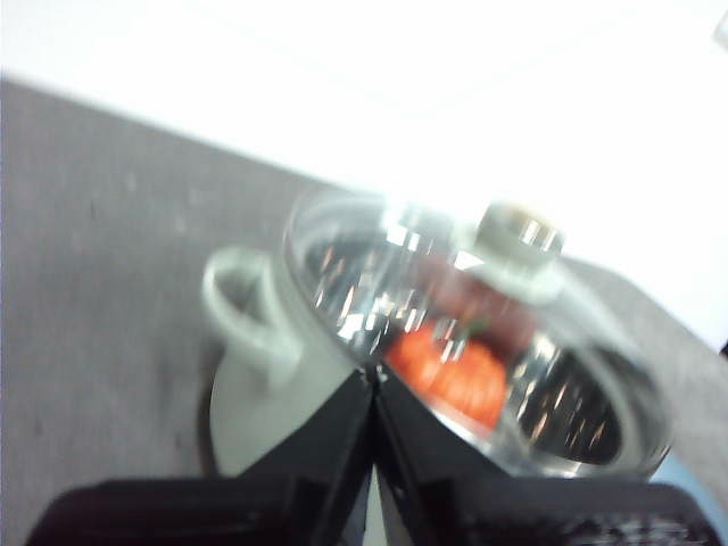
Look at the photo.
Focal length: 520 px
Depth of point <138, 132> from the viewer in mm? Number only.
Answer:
659
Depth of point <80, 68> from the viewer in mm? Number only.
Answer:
647
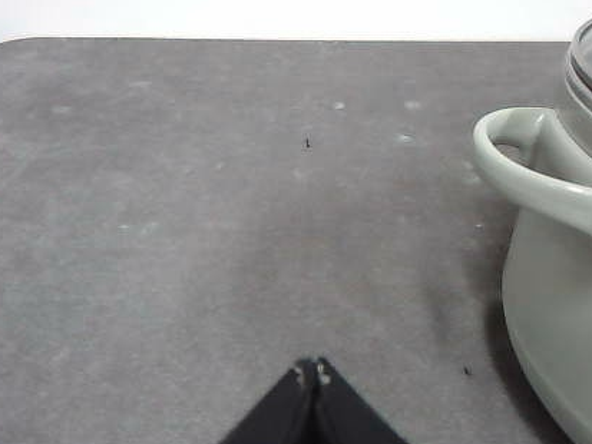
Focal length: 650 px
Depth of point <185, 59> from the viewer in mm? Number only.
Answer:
689
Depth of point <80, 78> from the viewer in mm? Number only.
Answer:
642
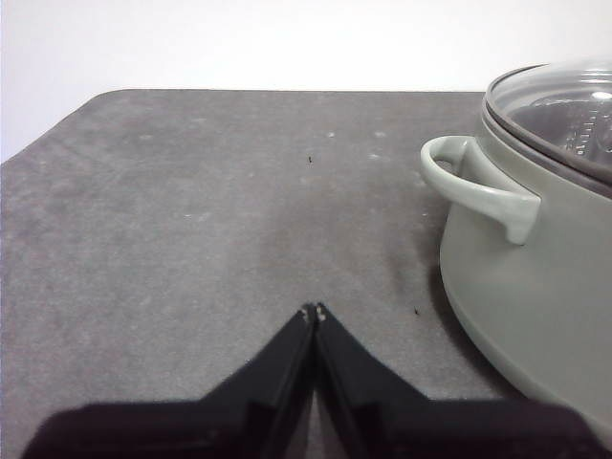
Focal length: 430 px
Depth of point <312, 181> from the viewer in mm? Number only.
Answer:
461
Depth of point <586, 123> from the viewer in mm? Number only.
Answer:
304
